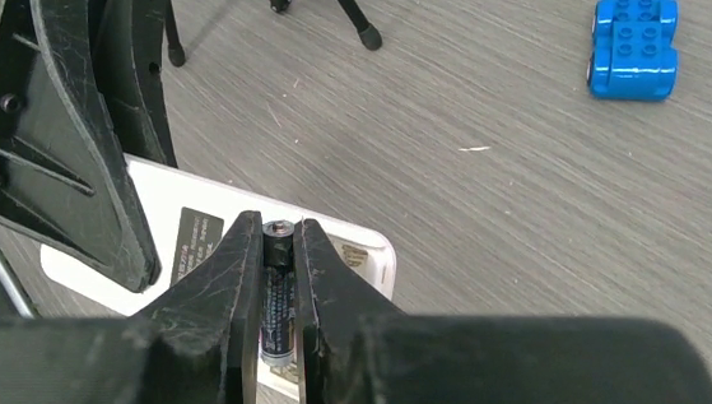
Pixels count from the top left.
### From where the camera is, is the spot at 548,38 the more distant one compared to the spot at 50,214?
Yes.

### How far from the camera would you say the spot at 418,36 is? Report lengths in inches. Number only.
21.0

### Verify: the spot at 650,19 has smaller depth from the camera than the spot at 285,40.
Yes.

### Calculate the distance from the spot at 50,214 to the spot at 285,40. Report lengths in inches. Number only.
16.9

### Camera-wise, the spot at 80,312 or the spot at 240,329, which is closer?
spot at 240,329

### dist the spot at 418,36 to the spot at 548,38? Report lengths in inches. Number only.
4.5

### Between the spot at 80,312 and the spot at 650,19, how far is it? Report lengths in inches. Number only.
21.7

